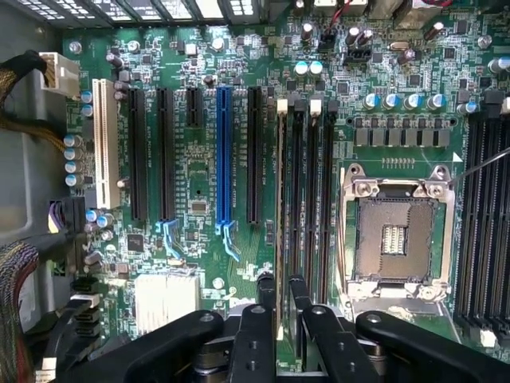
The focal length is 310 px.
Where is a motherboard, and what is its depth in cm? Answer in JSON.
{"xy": [301, 144], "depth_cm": 20.9}
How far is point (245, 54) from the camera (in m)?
0.208
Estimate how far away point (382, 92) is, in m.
0.204
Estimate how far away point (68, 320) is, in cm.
21.1
